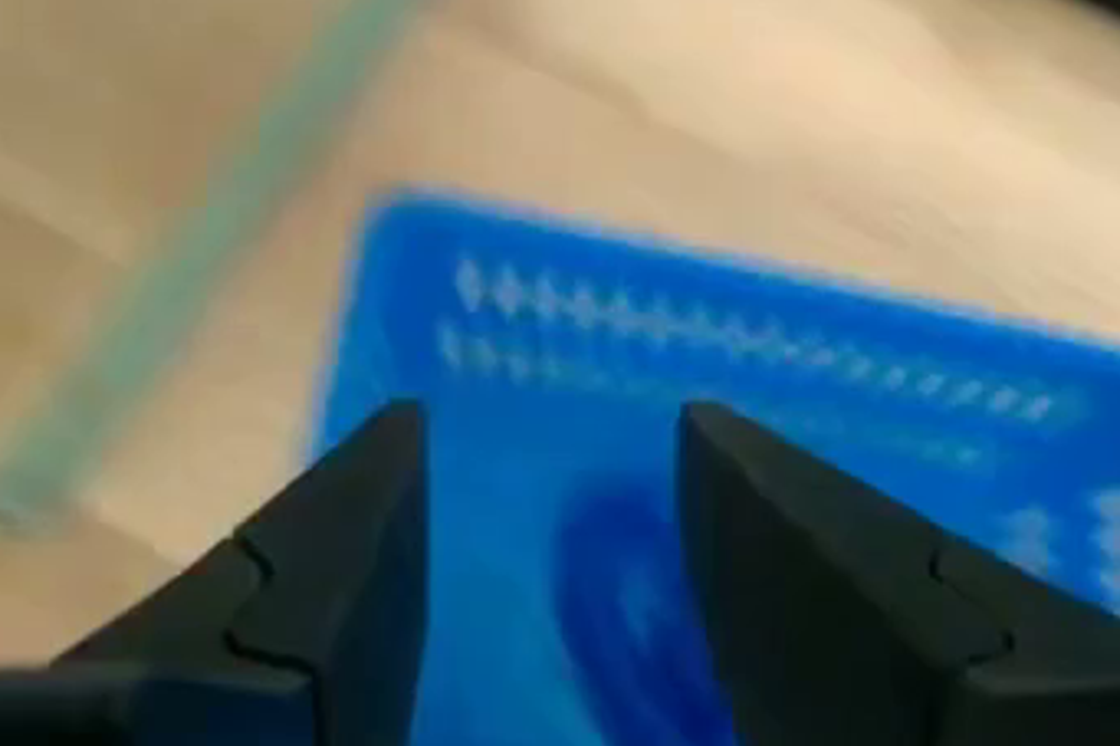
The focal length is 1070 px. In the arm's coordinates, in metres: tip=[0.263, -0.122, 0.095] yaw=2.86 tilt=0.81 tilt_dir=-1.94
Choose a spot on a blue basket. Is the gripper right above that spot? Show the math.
Blue basket: at (865, 399)
Spot straight below the gripper: (468, 608)
Gap right in the picture ≈ 0.077 m
Gap up in the picture ≈ 0.037 m
Picture right, in the arm's axes = (cos(yaw), sin(yaw)) = (cos(2.86), sin(2.86)) = (-0.961, 0.278)
Picture up, in the arm's axes = (-sin(yaw), cos(yaw)) = (-0.278, -0.961)
Move = gap right × picture right + gap up × picture up = 0.077 × (-0.961, 0.278) + 0.037 × (-0.278, -0.961) = (-0.084, -0.014) m
Goal = tip + move = (0.263, -0.122) + (-0.084, -0.014) = (0.179, -0.136) m
Length of the move = √((-0.084)² + (-0.014)²) = 0.085 m
Lined up (within 0.02 m)? 0.085 ≥ 0.02, so no
